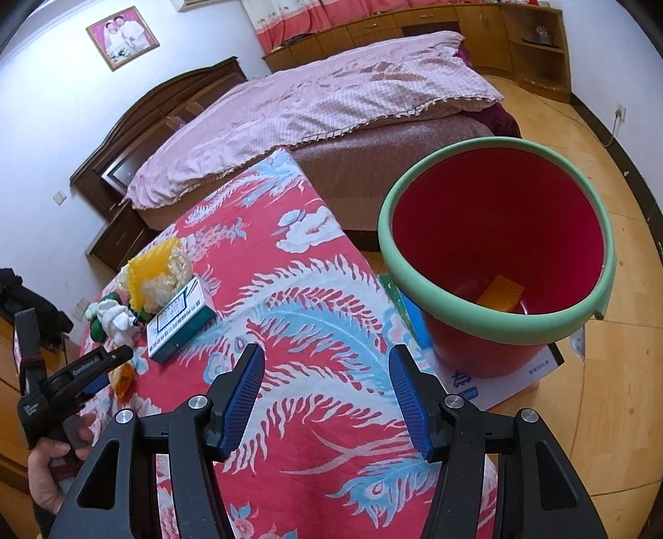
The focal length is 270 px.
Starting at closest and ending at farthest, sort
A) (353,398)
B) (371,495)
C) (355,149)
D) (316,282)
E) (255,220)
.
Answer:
(371,495), (353,398), (316,282), (255,220), (355,149)

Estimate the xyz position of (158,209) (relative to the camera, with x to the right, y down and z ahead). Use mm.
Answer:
(-956, -341, 1237)

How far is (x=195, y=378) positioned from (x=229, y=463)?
3.32 inches

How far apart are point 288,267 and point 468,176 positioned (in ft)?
0.811

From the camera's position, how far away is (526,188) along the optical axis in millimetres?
258

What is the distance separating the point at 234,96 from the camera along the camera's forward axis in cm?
181.2

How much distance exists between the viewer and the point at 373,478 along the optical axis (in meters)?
0.108

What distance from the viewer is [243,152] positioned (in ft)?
2.653

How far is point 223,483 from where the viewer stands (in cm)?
12.9

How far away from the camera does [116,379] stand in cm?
21.3

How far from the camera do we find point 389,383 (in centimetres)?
13.9

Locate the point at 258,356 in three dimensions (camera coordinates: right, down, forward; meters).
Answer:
(-0.032, 0.038, 0.109)

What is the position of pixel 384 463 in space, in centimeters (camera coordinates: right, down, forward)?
(2.8, 10.1, 11.1)

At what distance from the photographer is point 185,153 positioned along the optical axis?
114.5 centimetres

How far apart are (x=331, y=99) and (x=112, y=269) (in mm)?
1625

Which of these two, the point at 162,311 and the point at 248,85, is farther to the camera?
the point at 248,85

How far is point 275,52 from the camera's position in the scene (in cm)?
241.0

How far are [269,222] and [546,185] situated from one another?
0.335 metres

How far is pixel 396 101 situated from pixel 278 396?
0.637 meters

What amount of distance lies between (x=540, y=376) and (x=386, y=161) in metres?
0.553

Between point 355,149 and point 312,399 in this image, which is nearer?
point 312,399

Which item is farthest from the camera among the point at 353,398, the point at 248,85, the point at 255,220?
the point at 248,85

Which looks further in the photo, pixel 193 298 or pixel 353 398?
pixel 193 298
